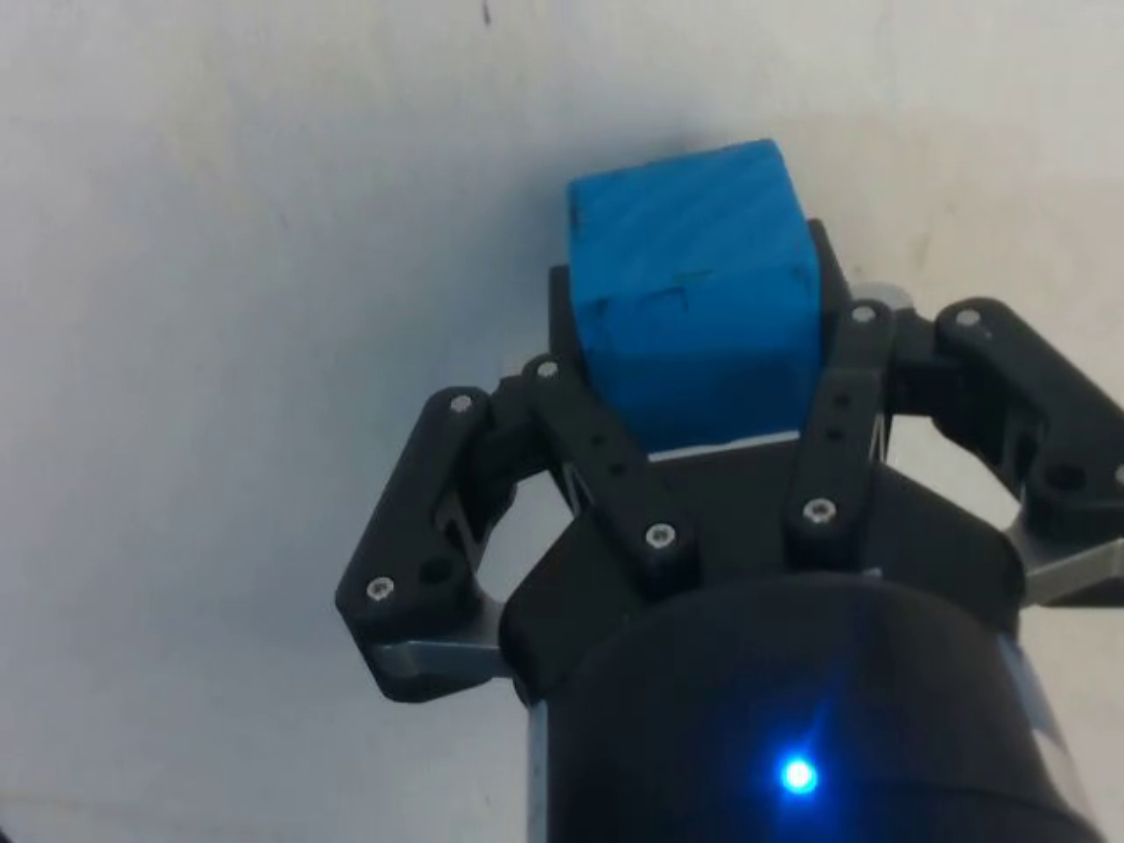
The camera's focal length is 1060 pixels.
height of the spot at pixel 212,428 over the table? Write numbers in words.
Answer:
Zero millimetres
